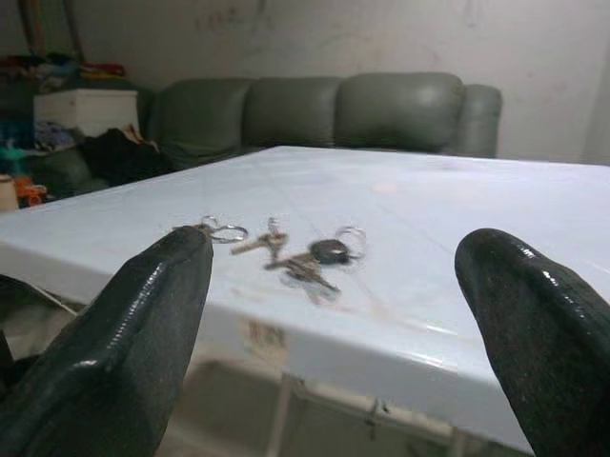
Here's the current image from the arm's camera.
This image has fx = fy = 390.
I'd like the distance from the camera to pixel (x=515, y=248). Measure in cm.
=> 8.4
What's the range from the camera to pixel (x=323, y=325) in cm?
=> 25.6
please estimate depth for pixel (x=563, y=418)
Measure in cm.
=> 6.5
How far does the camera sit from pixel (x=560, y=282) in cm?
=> 7.0
